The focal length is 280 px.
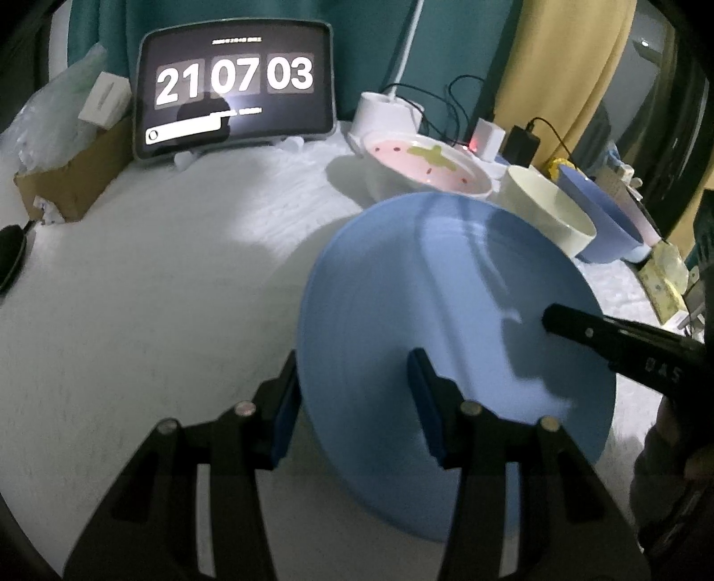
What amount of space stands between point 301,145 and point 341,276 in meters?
0.229

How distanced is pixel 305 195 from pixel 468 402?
0.212m

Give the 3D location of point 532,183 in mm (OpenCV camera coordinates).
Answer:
(210, -124, 257)

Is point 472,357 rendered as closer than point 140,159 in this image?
Yes

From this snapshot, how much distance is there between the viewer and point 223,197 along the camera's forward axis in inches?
8.37

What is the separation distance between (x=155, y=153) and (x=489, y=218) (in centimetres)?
33.1

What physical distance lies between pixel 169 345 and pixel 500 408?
0.610 ft

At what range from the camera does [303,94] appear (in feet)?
0.884

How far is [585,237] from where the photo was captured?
0.181 metres

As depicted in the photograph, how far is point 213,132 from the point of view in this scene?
0.788ft

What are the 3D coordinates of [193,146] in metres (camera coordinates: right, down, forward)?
(-0.179, -0.157, 0.236)

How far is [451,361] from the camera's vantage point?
0.135m

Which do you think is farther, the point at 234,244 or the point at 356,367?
the point at 234,244

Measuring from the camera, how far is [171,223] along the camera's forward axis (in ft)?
0.599

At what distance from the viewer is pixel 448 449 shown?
0.064 metres

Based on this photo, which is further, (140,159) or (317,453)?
(140,159)

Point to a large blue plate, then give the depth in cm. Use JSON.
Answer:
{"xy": [446, 322], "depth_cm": 14.6}

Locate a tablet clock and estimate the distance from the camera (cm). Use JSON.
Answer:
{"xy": [237, 90], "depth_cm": 23.2}

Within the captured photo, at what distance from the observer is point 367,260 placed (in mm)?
142
